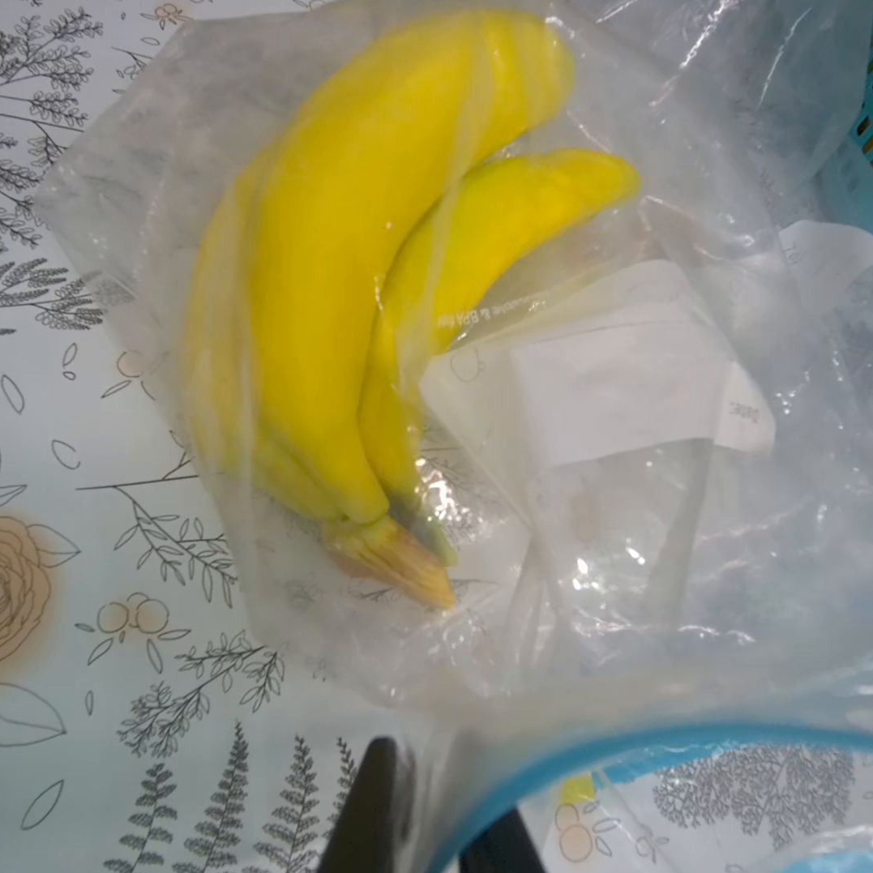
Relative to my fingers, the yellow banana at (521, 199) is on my right.
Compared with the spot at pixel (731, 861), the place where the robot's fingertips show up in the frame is higher.
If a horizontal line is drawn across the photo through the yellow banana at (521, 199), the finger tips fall below it.
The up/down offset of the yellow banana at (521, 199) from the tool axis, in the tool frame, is 7.7 cm up.
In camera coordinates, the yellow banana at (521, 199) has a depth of 16.4 cm.
